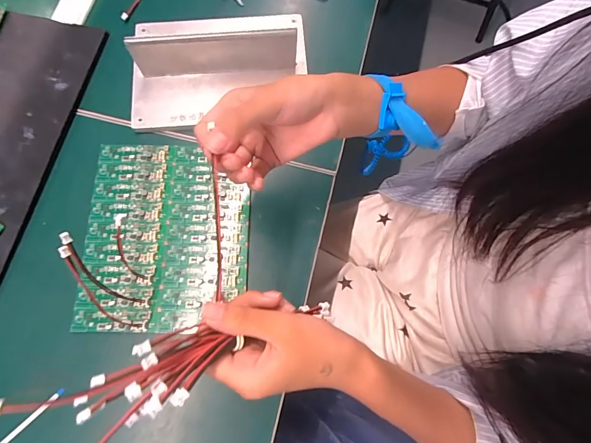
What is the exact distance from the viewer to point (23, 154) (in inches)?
14.66

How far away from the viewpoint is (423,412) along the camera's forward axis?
265 millimetres

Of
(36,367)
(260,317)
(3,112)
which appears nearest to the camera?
(260,317)

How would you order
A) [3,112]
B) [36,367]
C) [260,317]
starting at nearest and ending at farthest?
[260,317] → [36,367] → [3,112]

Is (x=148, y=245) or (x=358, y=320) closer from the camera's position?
(x=148, y=245)

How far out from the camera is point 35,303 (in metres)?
0.348

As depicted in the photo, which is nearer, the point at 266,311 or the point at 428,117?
the point at 266,311

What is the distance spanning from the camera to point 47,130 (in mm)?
378

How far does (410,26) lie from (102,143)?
1.181 meters

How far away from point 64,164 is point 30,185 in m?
0.040

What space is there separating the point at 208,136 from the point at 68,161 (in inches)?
9.54

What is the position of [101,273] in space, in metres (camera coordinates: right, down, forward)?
(-0.195, 0.052, 0.348)

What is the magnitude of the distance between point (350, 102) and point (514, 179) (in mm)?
129

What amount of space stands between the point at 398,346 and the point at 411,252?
121 millimetres

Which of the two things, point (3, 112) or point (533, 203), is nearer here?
point (533, 203)

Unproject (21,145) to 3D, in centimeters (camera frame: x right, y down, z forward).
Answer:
(-30.2, -8.3, 37.4)

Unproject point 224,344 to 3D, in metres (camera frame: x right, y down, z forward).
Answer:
(-0.045, 0.078, 0.222)

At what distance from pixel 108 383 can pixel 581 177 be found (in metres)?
0.299

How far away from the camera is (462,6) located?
1.165 metres

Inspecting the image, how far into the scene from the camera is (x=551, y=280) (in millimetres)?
260

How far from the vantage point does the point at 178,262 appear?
0.355 metres

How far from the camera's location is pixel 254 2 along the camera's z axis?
0.443 m

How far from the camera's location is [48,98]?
0.389m
